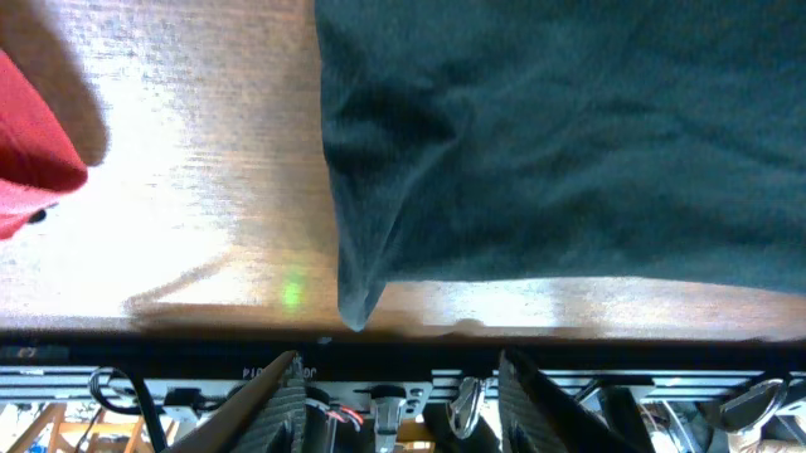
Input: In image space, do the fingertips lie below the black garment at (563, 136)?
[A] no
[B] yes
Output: B
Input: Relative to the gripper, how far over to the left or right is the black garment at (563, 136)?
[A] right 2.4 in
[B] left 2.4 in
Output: A
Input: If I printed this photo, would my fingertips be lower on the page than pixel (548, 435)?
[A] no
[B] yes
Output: A
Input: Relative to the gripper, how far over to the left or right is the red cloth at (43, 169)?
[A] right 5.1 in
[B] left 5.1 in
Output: B
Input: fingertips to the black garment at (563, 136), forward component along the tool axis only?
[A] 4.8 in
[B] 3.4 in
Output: B
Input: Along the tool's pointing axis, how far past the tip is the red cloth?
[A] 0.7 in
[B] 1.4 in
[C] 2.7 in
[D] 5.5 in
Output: C
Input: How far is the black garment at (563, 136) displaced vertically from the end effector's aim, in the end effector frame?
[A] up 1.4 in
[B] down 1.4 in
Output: A
